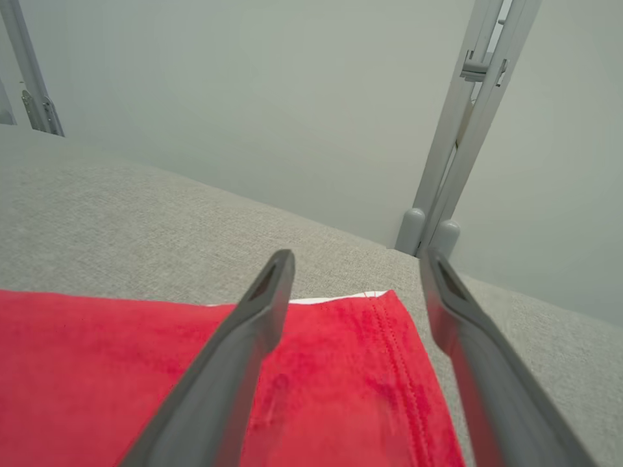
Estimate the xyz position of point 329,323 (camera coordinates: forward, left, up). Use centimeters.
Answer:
(19.7, -1.1, -5.6)

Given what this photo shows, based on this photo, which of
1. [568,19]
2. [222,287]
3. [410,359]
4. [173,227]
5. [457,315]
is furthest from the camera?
[568,19]

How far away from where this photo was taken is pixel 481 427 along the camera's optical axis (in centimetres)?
5.9

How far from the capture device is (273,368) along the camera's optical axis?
172mm

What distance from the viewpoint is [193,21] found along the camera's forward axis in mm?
569

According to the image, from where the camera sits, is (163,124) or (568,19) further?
(163,124)

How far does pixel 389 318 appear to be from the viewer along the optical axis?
19.6cm

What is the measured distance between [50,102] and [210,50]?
21.52 inches

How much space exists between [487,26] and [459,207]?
269mm

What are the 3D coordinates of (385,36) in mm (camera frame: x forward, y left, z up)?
(452, -108, 287)

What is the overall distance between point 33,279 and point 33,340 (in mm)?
50

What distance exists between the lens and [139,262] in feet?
0.745

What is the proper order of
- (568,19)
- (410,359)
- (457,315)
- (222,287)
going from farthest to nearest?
(568,19) > (222,287) > (410,359) > (457,315)

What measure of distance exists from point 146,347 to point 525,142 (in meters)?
0.514

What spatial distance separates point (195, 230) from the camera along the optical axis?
0.882ft

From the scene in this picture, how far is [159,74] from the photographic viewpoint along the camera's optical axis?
659 mm

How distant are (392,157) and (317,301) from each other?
1.287ft

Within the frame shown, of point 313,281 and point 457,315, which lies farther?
point 313,281

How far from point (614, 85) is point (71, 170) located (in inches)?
24.88

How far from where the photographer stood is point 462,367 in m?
0.071

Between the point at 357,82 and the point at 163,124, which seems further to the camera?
the point at 163,124

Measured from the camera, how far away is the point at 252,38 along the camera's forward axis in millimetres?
540

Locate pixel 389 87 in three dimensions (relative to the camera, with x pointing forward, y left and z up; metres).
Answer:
(0.485, -0.122, 0.226)
